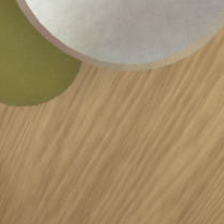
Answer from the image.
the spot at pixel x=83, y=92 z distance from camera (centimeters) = 30.6
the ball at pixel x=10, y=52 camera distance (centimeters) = 23.7
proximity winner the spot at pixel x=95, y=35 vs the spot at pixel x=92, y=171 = spot at pixel x=95, y=35
